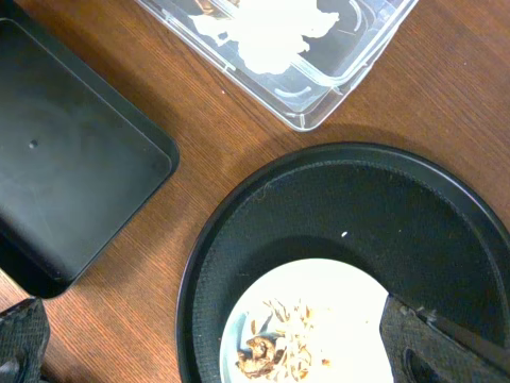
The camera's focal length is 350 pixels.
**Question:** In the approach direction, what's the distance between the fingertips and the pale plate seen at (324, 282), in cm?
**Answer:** 20.0

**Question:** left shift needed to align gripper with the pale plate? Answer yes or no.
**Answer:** No

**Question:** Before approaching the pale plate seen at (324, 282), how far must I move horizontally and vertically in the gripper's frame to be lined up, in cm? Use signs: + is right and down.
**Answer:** [10.7, 16.1]

